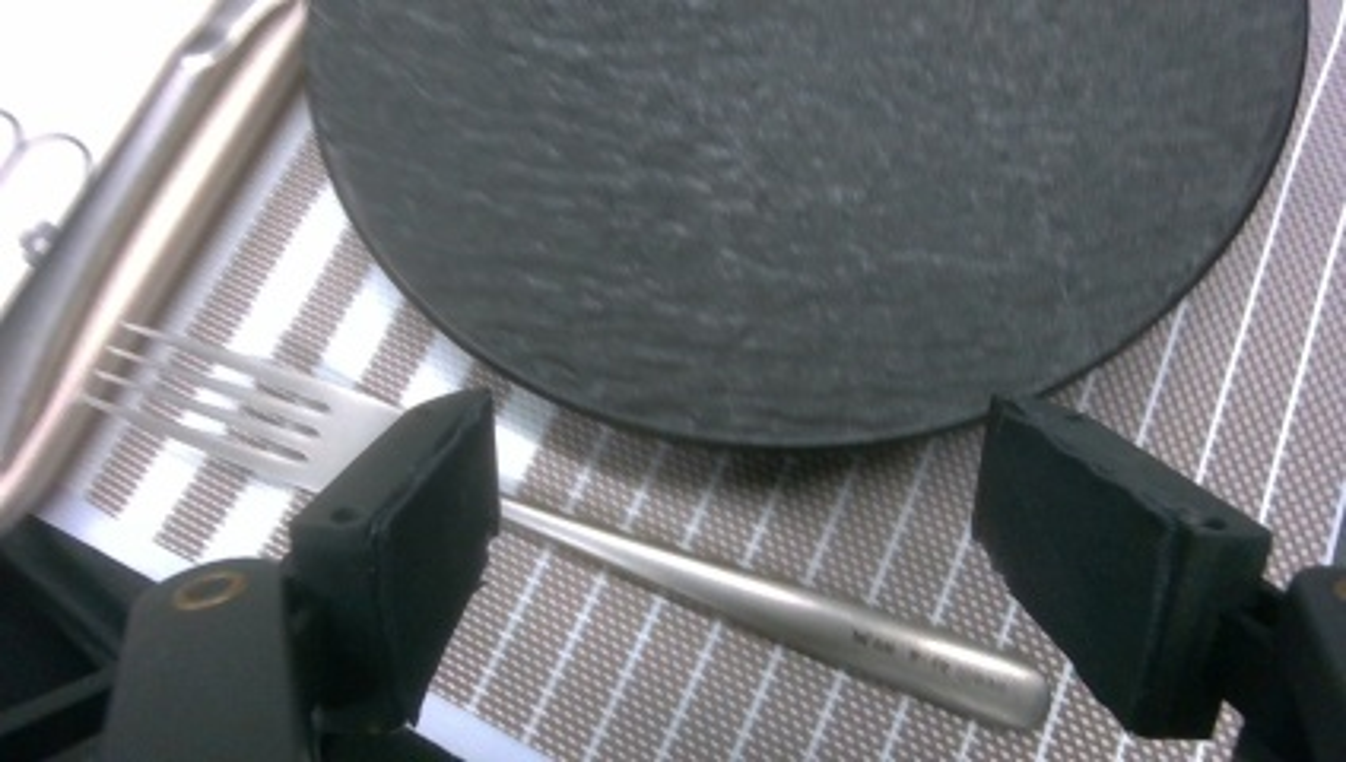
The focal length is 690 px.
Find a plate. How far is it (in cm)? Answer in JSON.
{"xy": [795, 204], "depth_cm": 14.5}
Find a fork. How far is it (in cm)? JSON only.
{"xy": [712, 585], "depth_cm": 13.7}
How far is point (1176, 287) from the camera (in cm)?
12.3
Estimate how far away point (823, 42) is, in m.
0.15
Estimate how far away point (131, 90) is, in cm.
17.5
